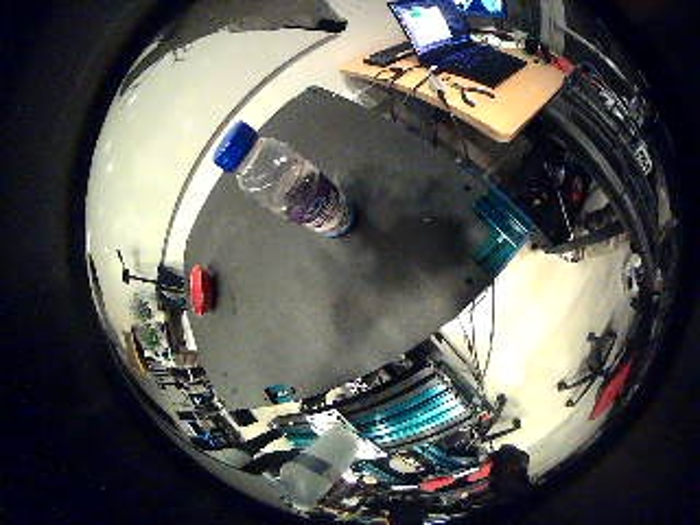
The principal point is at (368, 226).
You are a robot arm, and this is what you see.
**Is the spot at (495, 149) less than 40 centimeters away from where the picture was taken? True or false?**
false

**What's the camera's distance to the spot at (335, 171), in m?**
0.313 meters

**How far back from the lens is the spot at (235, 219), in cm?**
40.2 centimeters

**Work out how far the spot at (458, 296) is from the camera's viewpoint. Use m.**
0.188 meters

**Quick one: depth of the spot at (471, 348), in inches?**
29.7 inches

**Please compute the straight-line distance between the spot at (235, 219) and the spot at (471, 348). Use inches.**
50.2 inches

